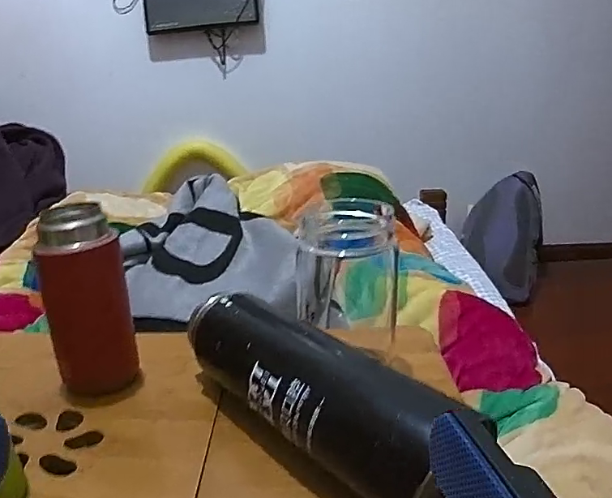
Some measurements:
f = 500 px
The surface at 81,80 has a depth from the camera of one hundred seventy centimetres.
The surface at 378,240 is at a depth of thirty-one centimetres.
The distance between the lens and the surface at 264,60 is one hundred seventy-four centimetres.
Measured from the camera, the surface at 599,298 is one hundred seventy-nine centimetres away.
The z-distance from the camera to the surface at 377,418 is twenty-one centimetres.
Out of the surface at 602,4 and the surface at 206,261, the one further from the camera is the surface at 602,4.
